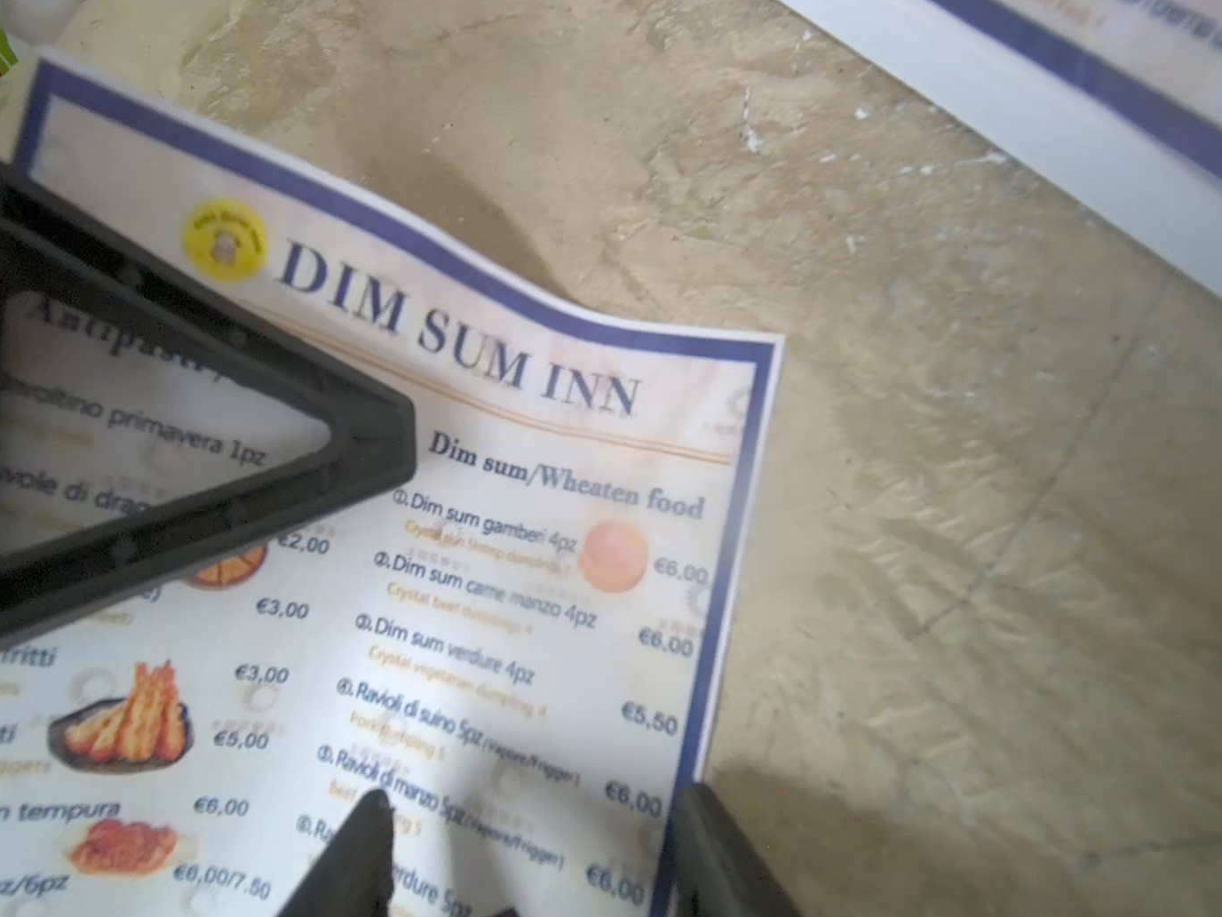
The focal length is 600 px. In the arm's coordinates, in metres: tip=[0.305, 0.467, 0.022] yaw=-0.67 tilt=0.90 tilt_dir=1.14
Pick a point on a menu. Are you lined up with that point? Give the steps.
Menu: pixel (87, 806)
Going straight down, the gripper lands at: (553, 816)
Gap right in the image ≈ -0.089 m
Gap up in the image ≈ 0.001 m
Image right, in the arm's axes = (cos(yaw), sin(yaw)) = (cos(-0.67), sin(-0.67)) = (0.784, -0.621)
Image up, in the arm's axes = (-sin(yaw), cos(yaw)) = (0.621, 0.784)
Move = gap right * image right + gap up * image up = -0.089 * (0.784, -0.621) + 0.001 * (0.621, 0.784) = (-0.069, 0.056) m
Goal = tip + move = (0.305, 0.467) + (-0.069, 0.056) = (0.236, 0.523) m
Length of the move = sqrt((-0.069)^2 + 0.056^2) = 0.089 m
Lined up (within 0.02 m)? 0.089 >= 0.02, so no
